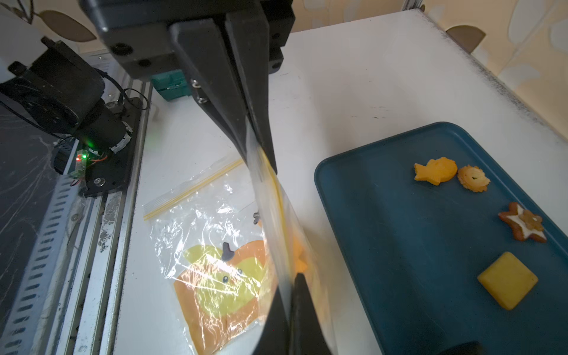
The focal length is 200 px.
If you had to point to where the blue tray at pixel 421,235 isn't, would you point right or left of centre? Answer: left
If you push the blue tray at pixel 421,235 toward the centre of the photo, on which side of it are you, left or right? Answer: right
